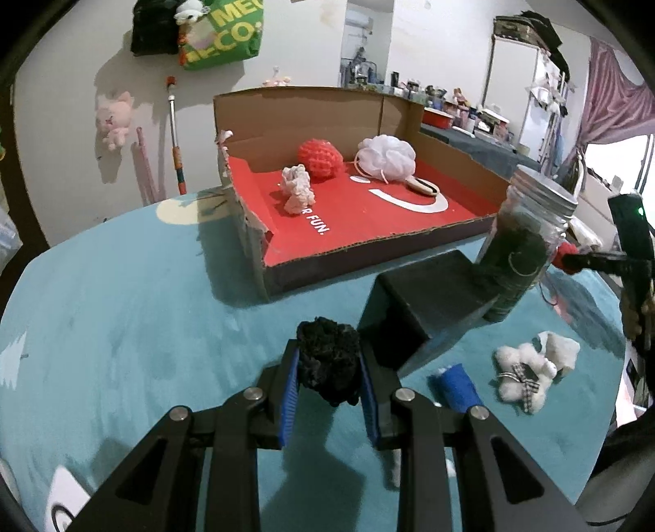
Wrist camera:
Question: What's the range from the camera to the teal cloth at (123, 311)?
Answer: approximately 160 millimetres

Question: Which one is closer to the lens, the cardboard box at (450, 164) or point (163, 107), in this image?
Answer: the cardboard box at (450, 164)

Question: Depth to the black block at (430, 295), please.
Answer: approximately 110 millimetres

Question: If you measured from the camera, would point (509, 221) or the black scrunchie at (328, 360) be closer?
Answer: the black scrunchie at (328, 360)

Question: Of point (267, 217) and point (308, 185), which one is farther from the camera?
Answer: point (308, 185)

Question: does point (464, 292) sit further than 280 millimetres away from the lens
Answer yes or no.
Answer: no

